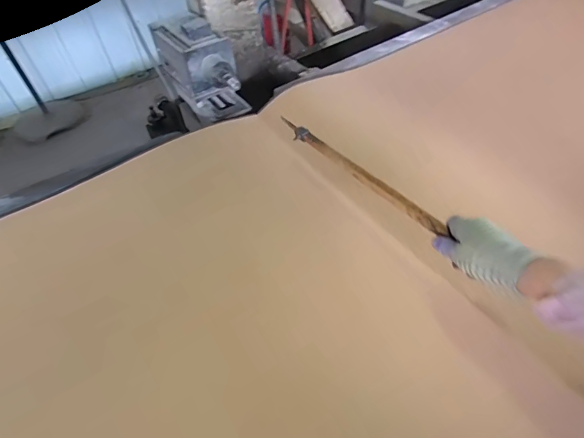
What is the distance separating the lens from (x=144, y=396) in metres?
0.440

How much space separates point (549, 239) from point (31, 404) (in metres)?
1.152

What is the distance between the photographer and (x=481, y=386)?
0.536 m

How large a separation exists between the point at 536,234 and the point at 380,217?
55.5cm

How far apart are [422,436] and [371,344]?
0.463ft

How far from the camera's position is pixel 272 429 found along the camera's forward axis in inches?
20.18

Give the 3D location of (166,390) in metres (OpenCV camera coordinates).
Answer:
(-0.157, 0.214, 0.464)

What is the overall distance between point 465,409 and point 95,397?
0.487 metres

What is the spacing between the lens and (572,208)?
0.968 meters

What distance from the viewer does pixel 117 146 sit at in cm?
231.0

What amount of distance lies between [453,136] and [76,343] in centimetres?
117.6

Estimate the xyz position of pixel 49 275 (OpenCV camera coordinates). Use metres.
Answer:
(-0.294, 0.068, 0.452)

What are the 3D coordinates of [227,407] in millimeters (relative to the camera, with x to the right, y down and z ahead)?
(-86, 253, 501)

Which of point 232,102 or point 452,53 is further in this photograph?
point 452,53

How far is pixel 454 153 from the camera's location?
3.939ft

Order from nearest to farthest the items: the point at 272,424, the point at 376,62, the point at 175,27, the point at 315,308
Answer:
1. the point at 272,424
2. the point at 315,308
3. the point at 175,27
4. the point at 376,62

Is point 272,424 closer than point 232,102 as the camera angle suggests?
Yes

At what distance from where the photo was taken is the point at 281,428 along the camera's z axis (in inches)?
20.43

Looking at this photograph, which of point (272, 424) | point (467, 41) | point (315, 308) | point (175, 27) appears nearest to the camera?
point (272, 424)

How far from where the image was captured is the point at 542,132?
3.531 ft

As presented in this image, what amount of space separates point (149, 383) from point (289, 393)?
0.203 m

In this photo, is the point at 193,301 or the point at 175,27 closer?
the point at 193,301

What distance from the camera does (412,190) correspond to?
1.198m
